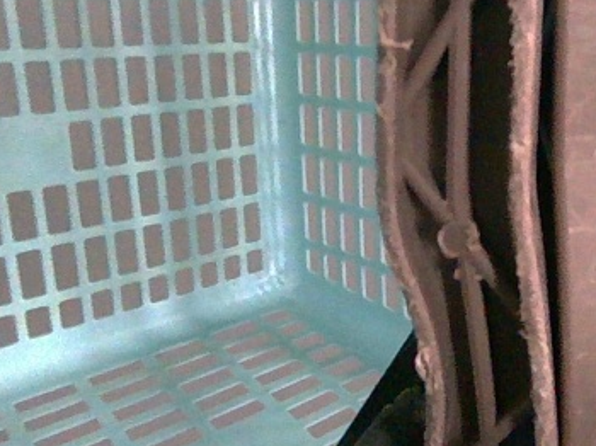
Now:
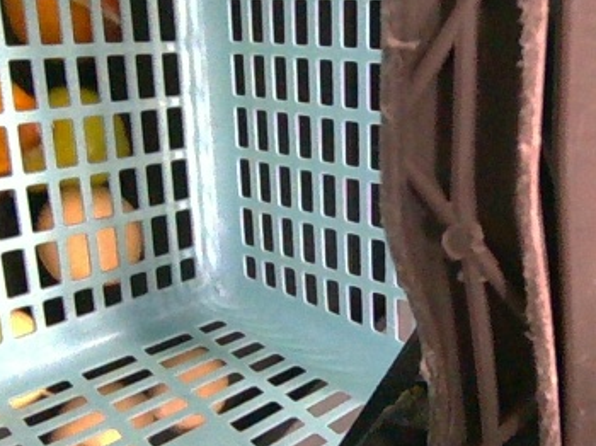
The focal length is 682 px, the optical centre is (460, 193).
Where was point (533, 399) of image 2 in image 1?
on the gripper
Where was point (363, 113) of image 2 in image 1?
hidden
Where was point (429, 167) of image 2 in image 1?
moved
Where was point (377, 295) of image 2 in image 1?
hidden
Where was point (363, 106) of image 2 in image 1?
hidden
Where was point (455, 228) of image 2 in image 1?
moved
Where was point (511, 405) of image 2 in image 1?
on the gripper
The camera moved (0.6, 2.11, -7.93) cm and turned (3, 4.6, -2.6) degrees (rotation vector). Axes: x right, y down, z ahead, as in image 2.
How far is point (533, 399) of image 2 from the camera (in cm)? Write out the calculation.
Match in image 1: it moves with the camera, so can't triangulate
Estimated depth ~ 7.2 cm
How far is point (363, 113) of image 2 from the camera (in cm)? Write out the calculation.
Match in image 1: hidden, so can't triangulate
Estimated depth ~ 31.8 cm
